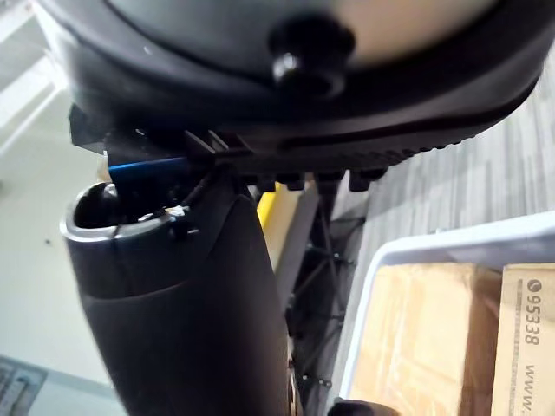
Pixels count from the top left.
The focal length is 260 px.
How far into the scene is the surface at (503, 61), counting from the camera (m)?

0.053

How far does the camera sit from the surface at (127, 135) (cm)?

6.6

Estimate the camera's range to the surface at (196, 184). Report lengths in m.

0.066

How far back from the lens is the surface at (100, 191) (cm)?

7.1

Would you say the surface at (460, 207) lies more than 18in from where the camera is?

yes

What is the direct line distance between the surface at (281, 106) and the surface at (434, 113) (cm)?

3.6

